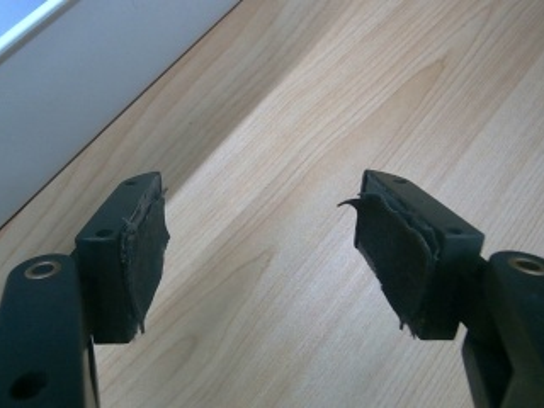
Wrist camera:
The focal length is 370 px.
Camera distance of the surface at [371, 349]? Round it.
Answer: roughly 16 centimeters
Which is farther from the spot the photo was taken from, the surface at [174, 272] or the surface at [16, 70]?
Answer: the surface at [174, 272]
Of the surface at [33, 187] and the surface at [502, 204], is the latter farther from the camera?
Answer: yes
